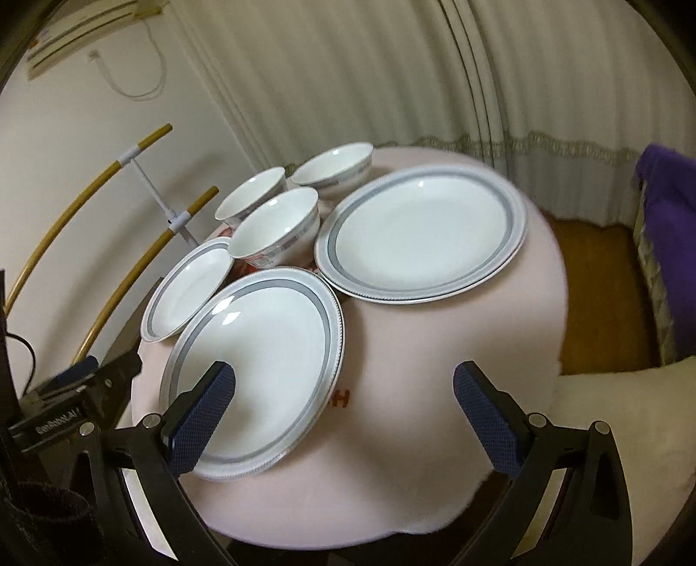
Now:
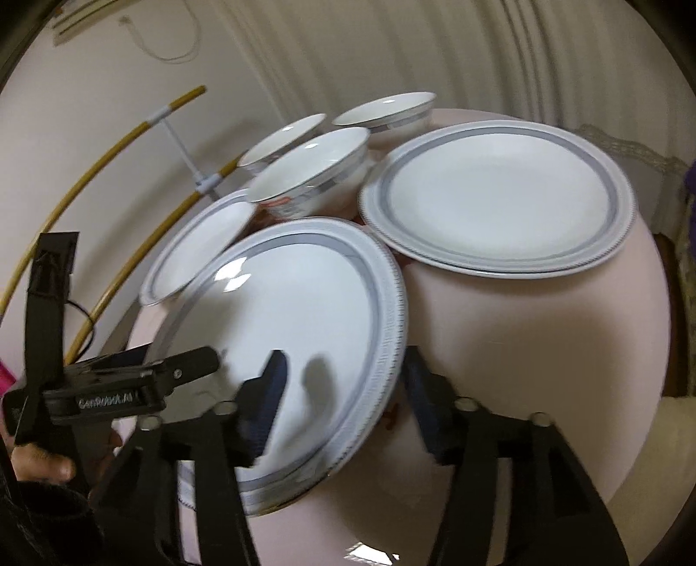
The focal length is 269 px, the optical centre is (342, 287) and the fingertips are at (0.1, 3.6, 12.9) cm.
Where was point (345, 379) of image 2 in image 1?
[308, 382]
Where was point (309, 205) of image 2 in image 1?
[277, 258]
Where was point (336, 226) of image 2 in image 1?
[297, 273]
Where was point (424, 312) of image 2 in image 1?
[362, 333]
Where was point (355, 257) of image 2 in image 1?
[312, 295]
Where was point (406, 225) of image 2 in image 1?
[347, 270]
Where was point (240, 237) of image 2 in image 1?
[225, 282]
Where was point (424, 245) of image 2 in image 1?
[360, 286]
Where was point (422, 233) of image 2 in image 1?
[359, 275]
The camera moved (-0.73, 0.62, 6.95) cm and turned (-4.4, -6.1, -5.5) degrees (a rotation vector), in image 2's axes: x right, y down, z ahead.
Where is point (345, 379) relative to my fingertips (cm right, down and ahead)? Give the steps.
Same point in image 1: (308, 382)
Lens distortion: too large to triangulate
Estimated depth ≈ 11.6 cm
Right of the camera ≈ 0.2 cm
Down from the camera ≈ 4.1 cm
Offset = (right, down, depth) - fingertips = (0.2, 4.1, 11.6) - (0.1, 3.6, 12.9) = (0.1, 0.5, -1.3) cm
If I closed now, would that point be between the fingertips? yes
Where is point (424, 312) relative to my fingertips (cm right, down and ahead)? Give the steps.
Same point in image 1: (362, 333)
Lens distortion: too large to triangulate
Estimated depth ≈ 12.7 cm
Right of the camera = (x - centre x) × depth / focal length = (424 - 342) × 12.7 / 269 = 3.9 cm
Down from the camera = (y - centre y) × depth / focal length = (312 - 287) × 12.7 / 269 = 1.2 cm
Offset = (right, down, depth) - fingertips = (3.9, 1.2, 12.7) - (0.1, 3.6, 12.9) = (3.8, -2.4, -0.2) cm
If I closed now, would that point be between the fingertips? no
